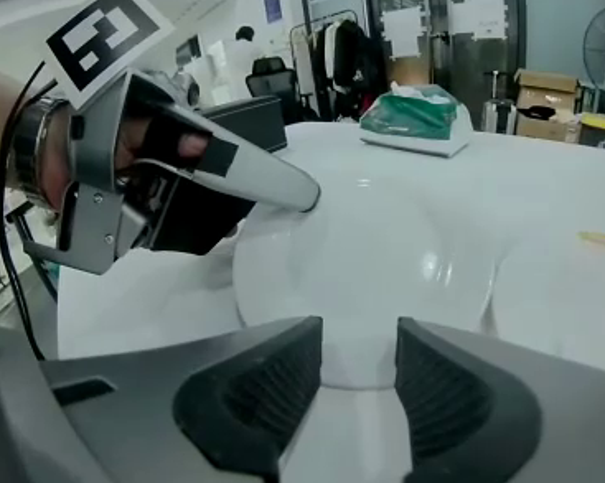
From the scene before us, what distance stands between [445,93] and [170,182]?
36.2 centimetres

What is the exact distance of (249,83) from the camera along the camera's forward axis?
7.300 ft

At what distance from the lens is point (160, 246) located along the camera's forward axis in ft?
0.593

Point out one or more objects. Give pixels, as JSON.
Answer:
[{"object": "plate", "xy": [365, 251]}]

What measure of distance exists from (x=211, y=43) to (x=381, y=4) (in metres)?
3.016

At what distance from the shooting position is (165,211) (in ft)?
0.546

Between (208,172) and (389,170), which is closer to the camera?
(208,172)

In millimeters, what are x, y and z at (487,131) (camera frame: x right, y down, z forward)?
(1429, -846, 1466)

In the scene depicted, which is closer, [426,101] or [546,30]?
[426,101]

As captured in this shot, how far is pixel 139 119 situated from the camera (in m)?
0.120

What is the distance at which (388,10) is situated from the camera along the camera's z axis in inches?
74.80

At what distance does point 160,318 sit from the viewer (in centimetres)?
18.6

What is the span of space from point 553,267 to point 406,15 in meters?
3.075

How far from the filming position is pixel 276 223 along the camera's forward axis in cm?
16.9

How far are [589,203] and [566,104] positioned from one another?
7.248 ft

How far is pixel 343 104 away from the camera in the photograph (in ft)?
8.869

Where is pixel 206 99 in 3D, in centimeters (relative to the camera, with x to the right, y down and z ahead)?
(-163.7, -218.7, 361.4)

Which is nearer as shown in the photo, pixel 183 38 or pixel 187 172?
pixel 187 172
